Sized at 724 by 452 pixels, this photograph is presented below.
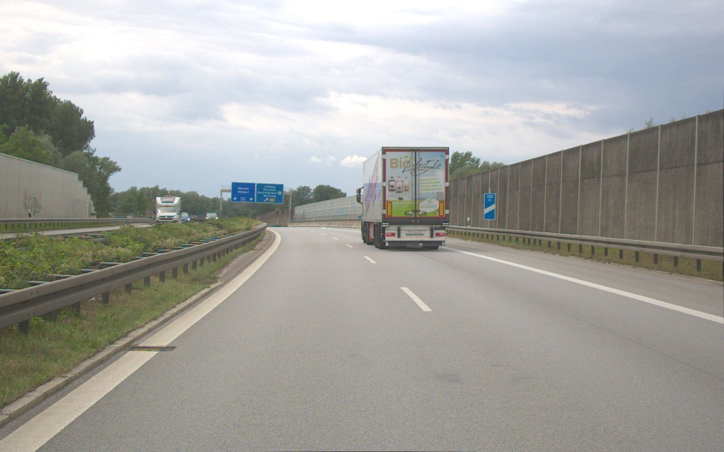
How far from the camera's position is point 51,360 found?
462 inches

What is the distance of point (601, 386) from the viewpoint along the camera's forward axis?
1136cm

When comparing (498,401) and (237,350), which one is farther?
(237,350)

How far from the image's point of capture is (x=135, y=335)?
14687 mm

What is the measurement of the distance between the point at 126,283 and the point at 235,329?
1514 mm

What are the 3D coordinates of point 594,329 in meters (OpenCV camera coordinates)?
(3.06, 1.40, 16.87)

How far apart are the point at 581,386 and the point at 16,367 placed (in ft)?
15.9

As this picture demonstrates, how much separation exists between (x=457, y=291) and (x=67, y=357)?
13413 millimetres

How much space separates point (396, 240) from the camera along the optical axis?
167 ft

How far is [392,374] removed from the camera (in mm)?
12053

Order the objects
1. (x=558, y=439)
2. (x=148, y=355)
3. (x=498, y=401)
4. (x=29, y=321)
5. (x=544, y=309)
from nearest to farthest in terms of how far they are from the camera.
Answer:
(x=558, y=439) < (x=498, y=401) < (x=29, y=321) < (x=148, y=355) < (x=544, y=309)

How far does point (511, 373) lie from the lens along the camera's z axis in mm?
12193

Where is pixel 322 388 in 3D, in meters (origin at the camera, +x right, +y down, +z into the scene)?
(-0.32, 1.44, 11.23)

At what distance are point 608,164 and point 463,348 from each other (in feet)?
119

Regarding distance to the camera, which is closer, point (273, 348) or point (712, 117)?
point (273, 348)

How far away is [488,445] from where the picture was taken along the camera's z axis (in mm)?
8451

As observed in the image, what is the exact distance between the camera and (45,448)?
833 cm

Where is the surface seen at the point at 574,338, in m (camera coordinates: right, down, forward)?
(2.58, 1.40, 15.52)

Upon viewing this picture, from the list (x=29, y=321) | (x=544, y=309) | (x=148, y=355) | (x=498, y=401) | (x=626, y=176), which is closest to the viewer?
(x=498, y=401)

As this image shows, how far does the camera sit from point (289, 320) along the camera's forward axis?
17979 mm

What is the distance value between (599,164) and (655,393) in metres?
41.1

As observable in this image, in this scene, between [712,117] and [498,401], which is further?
[712,117]

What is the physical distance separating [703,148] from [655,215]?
552cm
